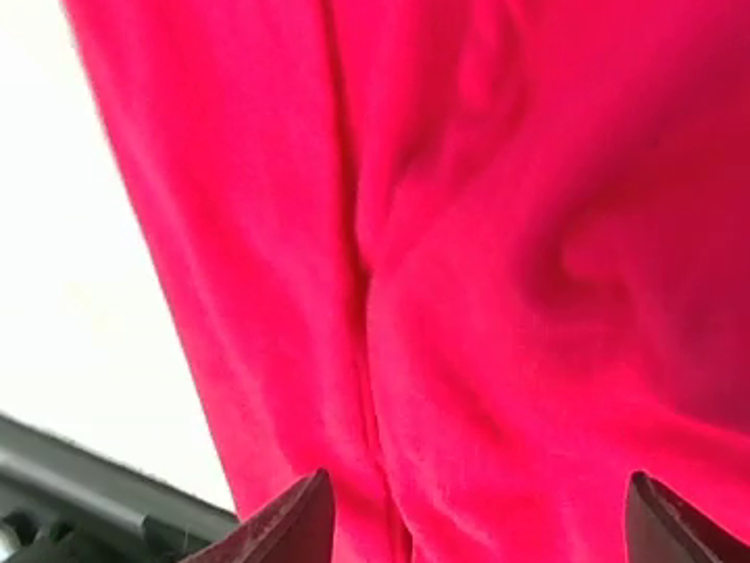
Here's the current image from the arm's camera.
Measure the sideways offset of the crimson cloth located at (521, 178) from the jaws. Answer in a sentence.

It's 0.009 metres right.

In gripper-forward terms, how far away is the crimson cloth from the tips? Tell me briefly.

Roughly 0.053 metres ahead of the tips.

